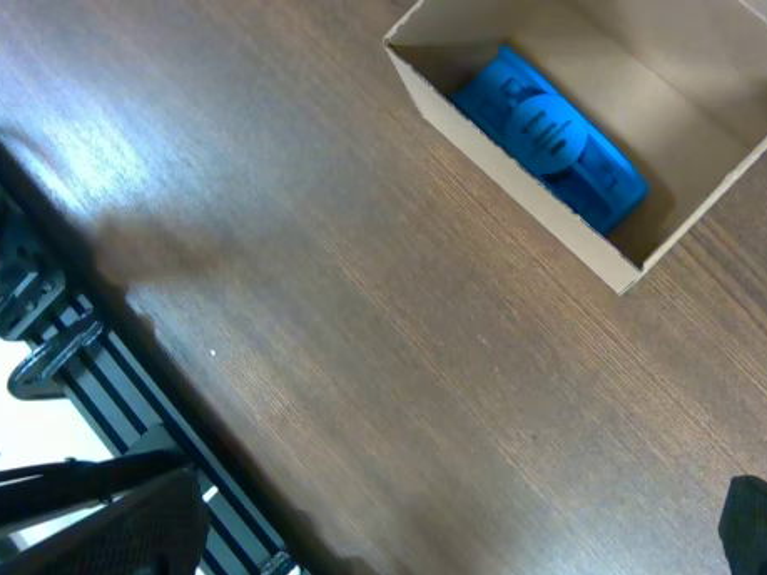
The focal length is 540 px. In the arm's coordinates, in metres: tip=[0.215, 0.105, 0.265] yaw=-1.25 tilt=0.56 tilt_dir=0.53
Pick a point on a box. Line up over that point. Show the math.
Box: at (692, 74)
Spot straight below the gripper: (521, 397)
Error right in the image ≈ 0.114 m
Error up in the image ≈ 0.209 m
Image right, in the arm's axes = (cos(yaw), sin(yaw)) = (cos(-1.25), sin(-1.25)) = (0.315, -0.949)
Image up, in the arm's axes = (-sin(yaw), cos(yaw)) = (0.949, 0.315)
Move = error right × image right + error up × image up = 0.114 × (0.315, -0.949) + 0.209 × (0.949, 0.315) = (0.234, -0.042) m
New position = tip + move = (0.215, 0.105) + (0.234, -0.042) = (0.449, 0.063) m
Distance to move = √(0.234² + (-0.042)²) = 0.238 m
Lined up to begin with (within 0.02 m)? 0.238 ≥ 0.02, so no
